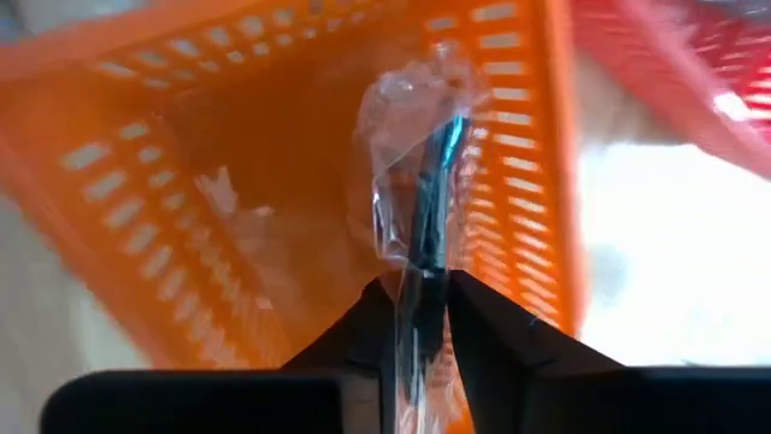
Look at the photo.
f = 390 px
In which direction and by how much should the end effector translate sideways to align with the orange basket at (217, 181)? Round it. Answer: From here, 7 centimetres to the left.
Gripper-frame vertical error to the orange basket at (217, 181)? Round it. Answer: Go 2 centimetres up.
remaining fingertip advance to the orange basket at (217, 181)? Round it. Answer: I'd say 3 centimetres.
